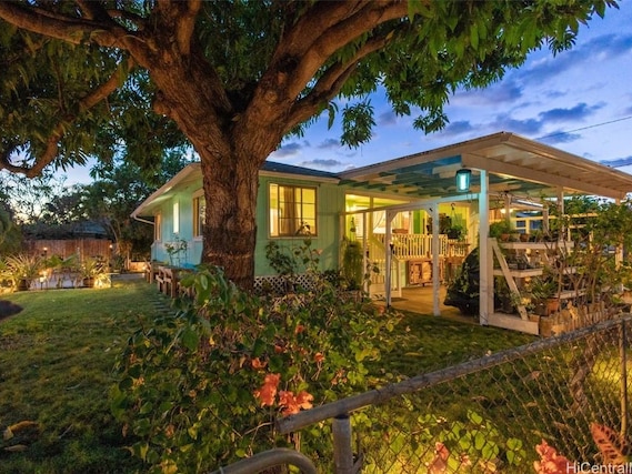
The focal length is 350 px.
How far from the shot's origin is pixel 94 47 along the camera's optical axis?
2568 mm

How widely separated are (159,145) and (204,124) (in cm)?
213

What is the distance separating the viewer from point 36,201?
22.0 meters

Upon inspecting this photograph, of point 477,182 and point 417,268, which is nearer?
point 477,182

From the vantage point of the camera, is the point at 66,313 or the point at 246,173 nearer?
the point at 246,173

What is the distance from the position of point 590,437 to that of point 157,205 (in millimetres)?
16085

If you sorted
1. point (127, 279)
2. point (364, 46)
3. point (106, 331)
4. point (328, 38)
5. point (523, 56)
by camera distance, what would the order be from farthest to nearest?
point (127, 279), point (106, 331), point (523, 56), point (364, 46), point (328, 38)

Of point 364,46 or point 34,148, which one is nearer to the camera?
point 364,46

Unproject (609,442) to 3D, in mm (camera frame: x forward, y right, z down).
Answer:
(2046, 1635, 1149)

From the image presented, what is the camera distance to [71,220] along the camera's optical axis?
72.3 ft

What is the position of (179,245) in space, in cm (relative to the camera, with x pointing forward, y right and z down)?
(1134, -446, 29)

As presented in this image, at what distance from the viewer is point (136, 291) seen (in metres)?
11.5

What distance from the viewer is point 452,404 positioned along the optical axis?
3.24m

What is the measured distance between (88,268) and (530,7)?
1516 cm

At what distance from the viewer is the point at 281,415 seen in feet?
5.45

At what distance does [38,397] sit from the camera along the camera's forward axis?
11.6 feet

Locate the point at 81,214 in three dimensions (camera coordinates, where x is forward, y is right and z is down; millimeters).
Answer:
(21914, -14915, -1410)

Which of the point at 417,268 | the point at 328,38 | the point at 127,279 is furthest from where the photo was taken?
the point at 127,279

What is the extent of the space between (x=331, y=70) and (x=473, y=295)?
19.5 ft

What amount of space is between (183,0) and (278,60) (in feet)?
2.13

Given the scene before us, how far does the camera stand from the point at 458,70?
125 inches

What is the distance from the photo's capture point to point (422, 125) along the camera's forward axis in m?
5.25

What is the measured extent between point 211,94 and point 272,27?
1609mm
